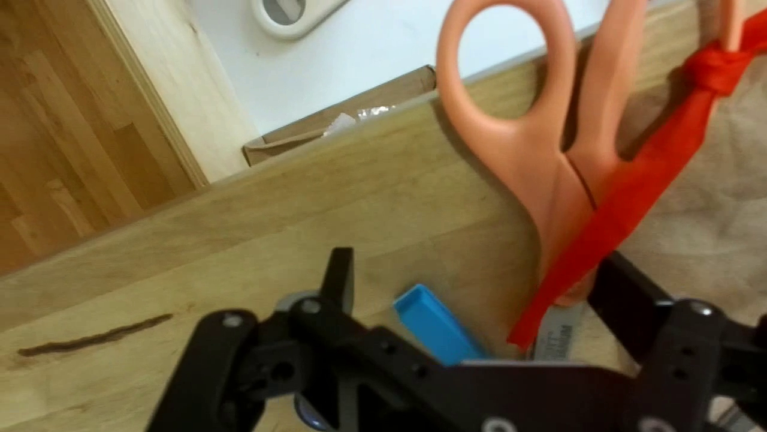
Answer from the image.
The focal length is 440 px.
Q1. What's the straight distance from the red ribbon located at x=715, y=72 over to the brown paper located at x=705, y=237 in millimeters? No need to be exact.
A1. Approximately 56 mm.

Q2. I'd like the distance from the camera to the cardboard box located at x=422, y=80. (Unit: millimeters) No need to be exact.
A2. It's 317 mm away.

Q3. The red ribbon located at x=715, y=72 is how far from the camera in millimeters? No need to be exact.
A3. That's 128 mm.

